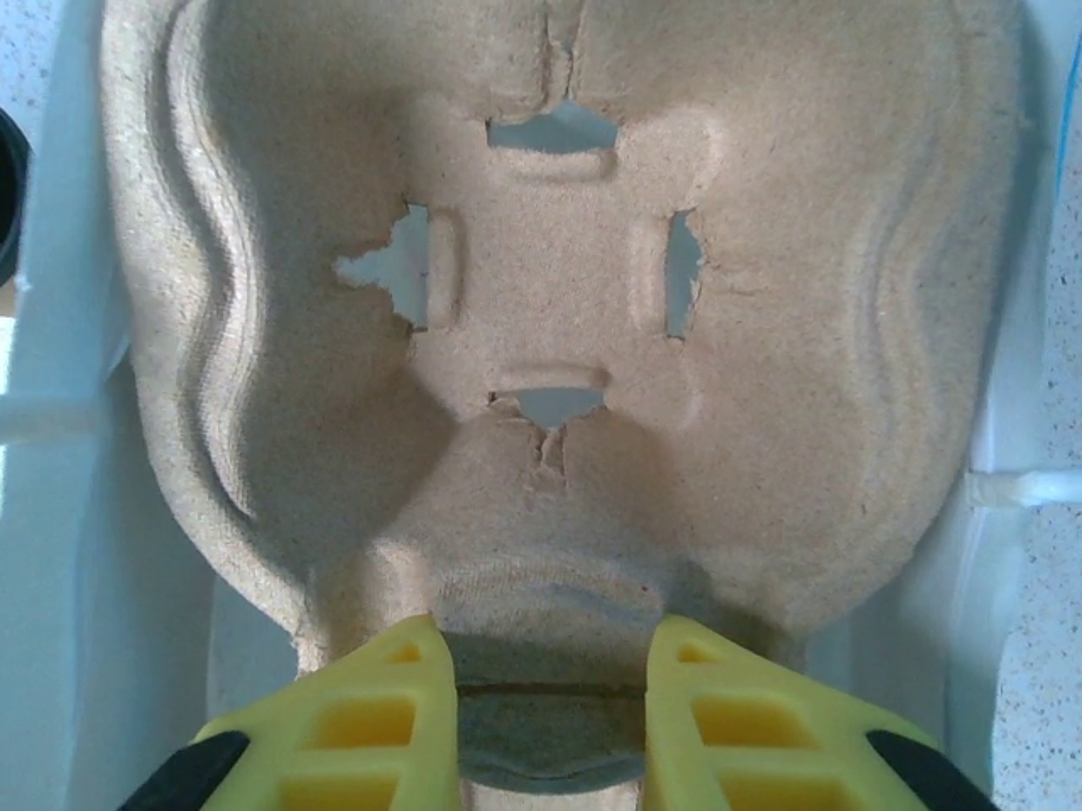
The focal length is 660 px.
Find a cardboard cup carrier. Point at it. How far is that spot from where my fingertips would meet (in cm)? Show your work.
Where the fingertips would meet: at (553, 658), depth ≈ 9.3 cm
Cardboard cup carrier: at (558, 304), depth ≈ 11.3 cm
Ahead = object depth - fingertip depth = 11.3 - 9.3 = 2.0 cm
Right of the fingertips ≈ 0.1 cm
Down from the fingertips ≈ -5.3 cm
Straight-line distance = √(ahead² + right² + down²) = √(2.0² + 0.1² + (-5.3)²) = 5.7 cm
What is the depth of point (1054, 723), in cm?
36.4
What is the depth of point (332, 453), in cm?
9.5
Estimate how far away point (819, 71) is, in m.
0.080
